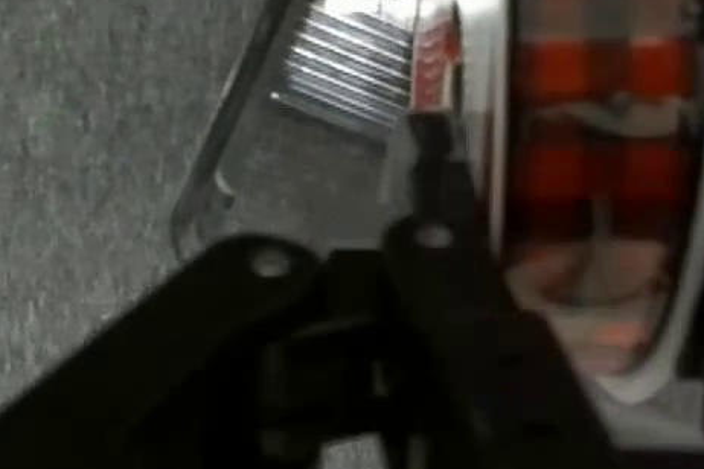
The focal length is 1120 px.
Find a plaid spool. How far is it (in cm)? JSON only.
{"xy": [605, 70], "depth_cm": 12.6}
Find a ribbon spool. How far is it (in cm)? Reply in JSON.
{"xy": [572, 14], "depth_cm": 12.5}
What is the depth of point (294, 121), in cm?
23.7
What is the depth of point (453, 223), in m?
0.13
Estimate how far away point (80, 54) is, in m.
0.23
